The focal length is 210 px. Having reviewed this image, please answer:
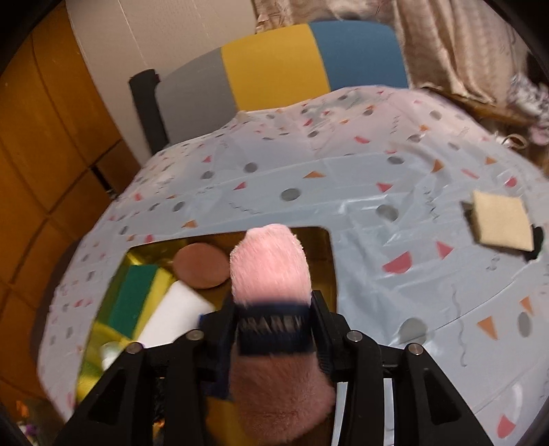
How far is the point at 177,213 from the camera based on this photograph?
371mm

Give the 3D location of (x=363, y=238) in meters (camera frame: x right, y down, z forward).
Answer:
(0.103, -0.002, 0.226)

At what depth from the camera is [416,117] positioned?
0.340 metres

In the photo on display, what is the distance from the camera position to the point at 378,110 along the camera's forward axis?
1.346 feet

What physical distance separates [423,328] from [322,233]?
5.27 inches

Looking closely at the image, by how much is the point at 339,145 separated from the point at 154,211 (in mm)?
431

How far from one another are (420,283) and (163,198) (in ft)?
1.653

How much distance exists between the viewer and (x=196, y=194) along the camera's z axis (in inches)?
15.64

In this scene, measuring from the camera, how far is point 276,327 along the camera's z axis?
9.4cm

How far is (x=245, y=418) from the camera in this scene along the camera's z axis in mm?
77

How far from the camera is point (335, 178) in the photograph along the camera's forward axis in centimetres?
31.0

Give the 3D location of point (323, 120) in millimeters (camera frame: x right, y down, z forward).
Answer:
(147, -349, 537)

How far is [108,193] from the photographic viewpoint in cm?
93.9

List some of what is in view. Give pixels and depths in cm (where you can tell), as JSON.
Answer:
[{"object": "rolled pink dishcloth", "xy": [271, 268], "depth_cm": 10.7}, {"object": "patterned tablecloth", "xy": [343, 165], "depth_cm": 33.0}, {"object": "gold tray", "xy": [326, 261]}]

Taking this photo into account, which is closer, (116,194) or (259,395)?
(259,395)

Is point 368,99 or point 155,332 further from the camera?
point 368,99

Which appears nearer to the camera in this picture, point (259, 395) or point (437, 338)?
point (259, 395)

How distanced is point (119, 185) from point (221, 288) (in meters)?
1.258
